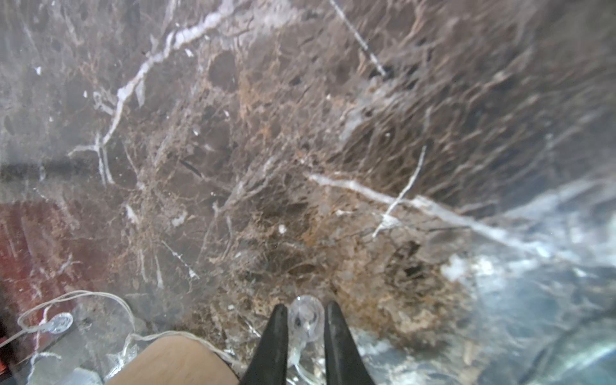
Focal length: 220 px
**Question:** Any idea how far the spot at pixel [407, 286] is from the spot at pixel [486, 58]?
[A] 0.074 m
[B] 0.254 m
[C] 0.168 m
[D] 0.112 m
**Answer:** A

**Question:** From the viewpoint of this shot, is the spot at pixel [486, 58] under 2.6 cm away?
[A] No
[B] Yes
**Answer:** A

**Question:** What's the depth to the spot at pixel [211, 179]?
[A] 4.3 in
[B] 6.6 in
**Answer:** A

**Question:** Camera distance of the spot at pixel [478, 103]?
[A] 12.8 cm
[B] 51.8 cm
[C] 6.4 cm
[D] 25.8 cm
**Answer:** C

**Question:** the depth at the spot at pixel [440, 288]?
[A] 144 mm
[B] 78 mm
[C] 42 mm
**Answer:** B

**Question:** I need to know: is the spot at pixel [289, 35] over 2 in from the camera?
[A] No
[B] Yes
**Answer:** B

